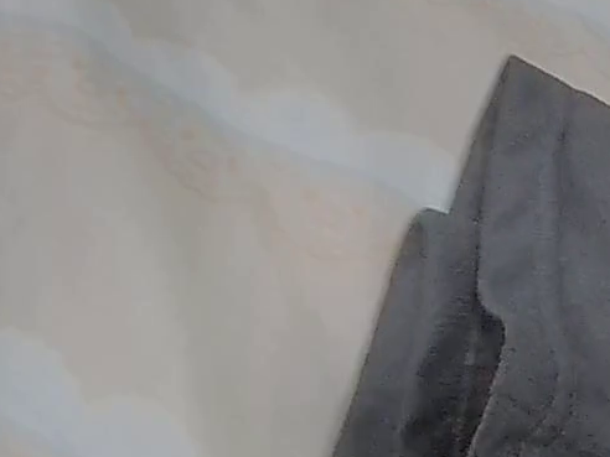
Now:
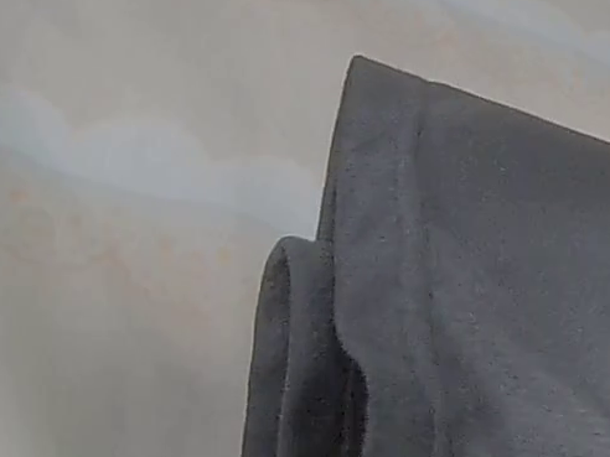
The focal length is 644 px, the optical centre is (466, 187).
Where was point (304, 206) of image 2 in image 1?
[438, 181]
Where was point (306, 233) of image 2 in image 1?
[441, 206]
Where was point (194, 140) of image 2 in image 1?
[345, 112]
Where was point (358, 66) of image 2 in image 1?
[512, 64]
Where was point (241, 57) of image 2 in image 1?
[394, 48]
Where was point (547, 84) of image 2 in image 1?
out of view
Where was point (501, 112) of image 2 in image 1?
out of view
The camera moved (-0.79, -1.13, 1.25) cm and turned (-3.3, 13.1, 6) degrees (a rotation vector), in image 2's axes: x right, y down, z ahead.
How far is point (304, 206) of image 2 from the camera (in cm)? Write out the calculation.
In image 1: (438, 181)
Lens distortion: small
With the camera's turn undone = (438, 181) rotated by (3.3, -13.1, -6) degrees = (284, 154)
Disparity in y = 154 - 206 = -52 px
Pixels from centre = 154 - 187 = -33 px
Depth = (focal length * move down - pixels from centre * move ahead) / disparity = (644 * (-1.13) - (-33) * 1.25) / (-52) = (-727.72 - (-41.25)) / (-52) = -686.47 / (-52) = 13.2 cm
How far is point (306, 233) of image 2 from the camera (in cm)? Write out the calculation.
In image 1: (441, 206)
Lens distortion: small
With the camera's turn undone = (441, 206) rotated by (3.3, -13.1, -6) degrees = (290, 179)
Disparity in y = 179 - 233 = -54 px
Pixels from centre = 179 - 187 = -8 px
Depth = (focal length * move down - pixels from centre * move ahead) / disparity = (644 * (-1.13) - (-8) * 1.25) / (-54) = (-727.72 - (-10)) / (-54) = -717.72 / (-54) = 13.3 cm
